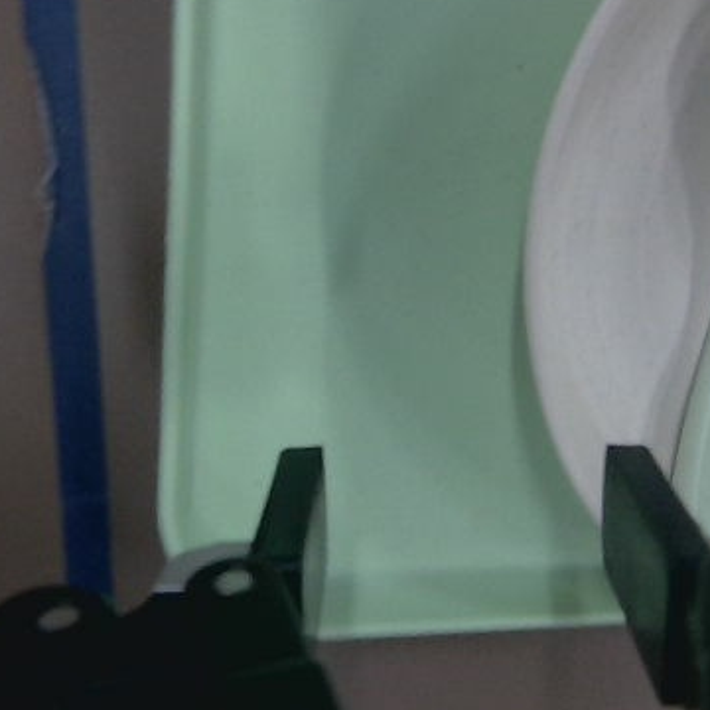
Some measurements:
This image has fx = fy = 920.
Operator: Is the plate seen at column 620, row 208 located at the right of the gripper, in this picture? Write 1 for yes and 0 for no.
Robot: 1
